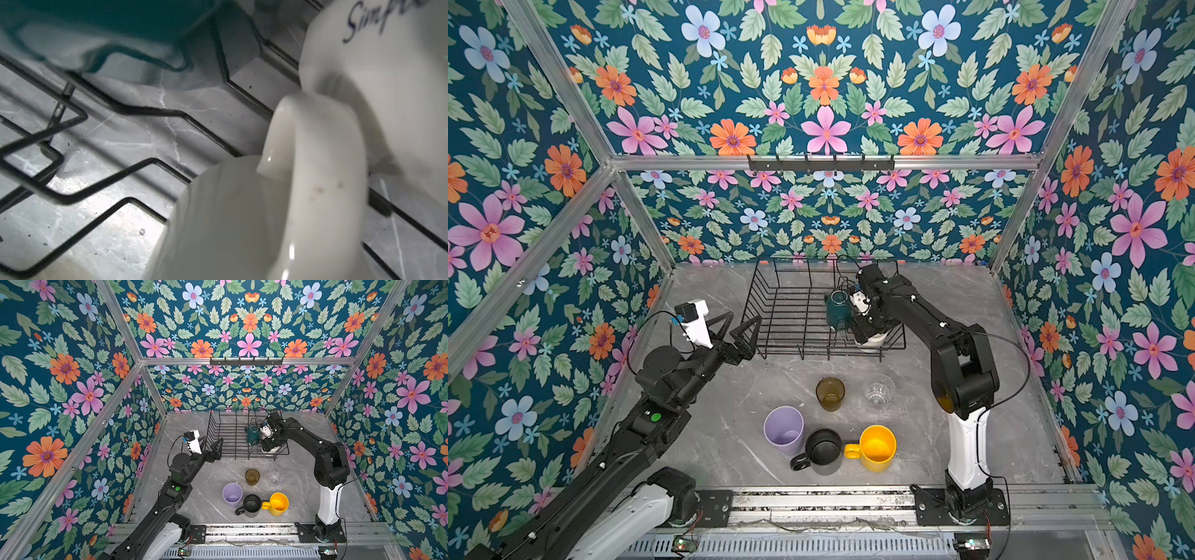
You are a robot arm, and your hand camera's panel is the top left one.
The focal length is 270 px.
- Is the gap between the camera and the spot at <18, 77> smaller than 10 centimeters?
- no
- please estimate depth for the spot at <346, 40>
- Close to 6.7 centimeters.
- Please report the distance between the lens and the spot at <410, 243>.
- Looks like 15.5 centimeters.
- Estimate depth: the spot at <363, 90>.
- I'd estimate 6.1 centimeters.
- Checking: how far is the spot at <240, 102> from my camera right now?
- Approximately 15.6 centimeters.
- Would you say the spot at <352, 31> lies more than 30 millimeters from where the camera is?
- yes
